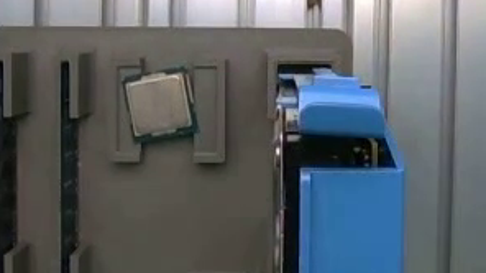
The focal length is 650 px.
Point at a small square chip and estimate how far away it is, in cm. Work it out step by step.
Location: (158, 96)
Endpoints: (128, 110), (193, 100)
Size in the image = √((193 - 128)² + (110 - 100)²) = 66 px
Real size ≈ 3.7 cm
Depth = focal length × real size / size in the image = 650 × 3.7 / 66 = 36.4 cm
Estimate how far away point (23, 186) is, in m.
0.37
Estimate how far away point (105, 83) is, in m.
0.37
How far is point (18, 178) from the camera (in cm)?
37.0
